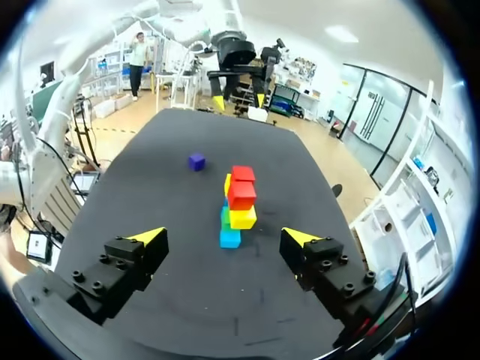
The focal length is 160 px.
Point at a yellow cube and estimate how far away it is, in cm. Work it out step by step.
Pixel: (242, 220)
Edge pixels: (230, 221), (256, 216)
Apparent span = √((256 - 230)² + (221 - 216)²) = 26 px
True span ≈ 3.6 cm
Distance = focal length · true span / apparent span = 160 · 3.6 / 26 = 22.2 cm
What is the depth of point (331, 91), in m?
3.791
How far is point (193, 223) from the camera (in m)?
0.282
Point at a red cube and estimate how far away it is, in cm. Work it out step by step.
Pixel: (242, 196)
Edge pixels: (241, 181), (241, 210)
Apparent span = 210 - 181 = 29 px
True span ≈ 3.9 cm
Distance = focal length · true span / apparent span = 160 · 3.9 / 29 = 21.5 cm
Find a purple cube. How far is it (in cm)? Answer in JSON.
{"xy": [196, 159], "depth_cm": 38.2}
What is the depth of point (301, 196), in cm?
40.1
